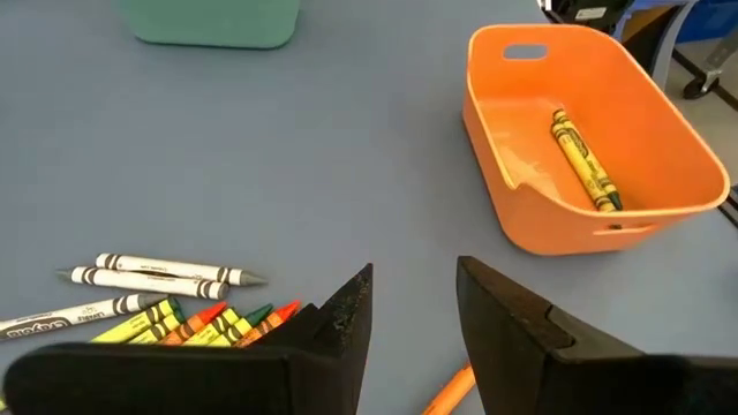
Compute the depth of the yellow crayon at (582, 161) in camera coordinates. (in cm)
Around 25.0 centimeters.
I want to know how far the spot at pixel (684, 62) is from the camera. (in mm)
It's roughly 1748 millimeters from the lens.
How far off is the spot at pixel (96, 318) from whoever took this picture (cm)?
Around 18.3 centimeters.
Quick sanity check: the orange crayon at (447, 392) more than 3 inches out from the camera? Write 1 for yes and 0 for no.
1
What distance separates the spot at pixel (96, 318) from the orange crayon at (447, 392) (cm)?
My estimate is 17.5 centimeters.
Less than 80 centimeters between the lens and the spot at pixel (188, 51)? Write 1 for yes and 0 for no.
1
